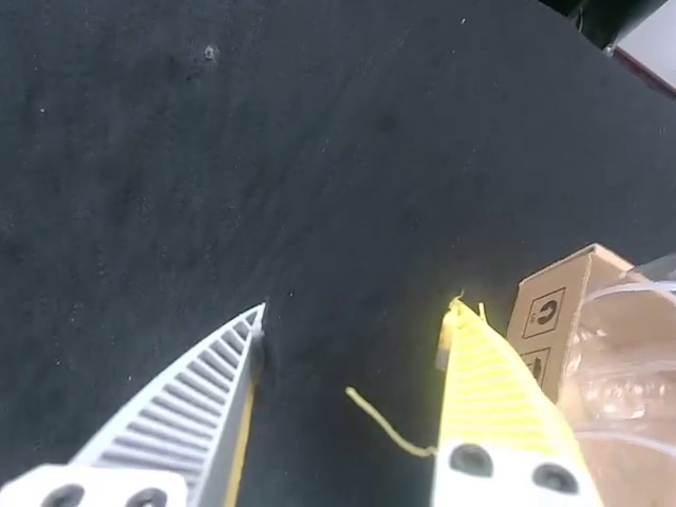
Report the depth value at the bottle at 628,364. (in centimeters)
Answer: 25.3
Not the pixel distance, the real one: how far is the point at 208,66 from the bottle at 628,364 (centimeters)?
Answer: 27.2
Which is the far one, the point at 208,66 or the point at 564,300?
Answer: point at 208,66
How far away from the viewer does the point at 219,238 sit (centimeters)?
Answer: 22.3
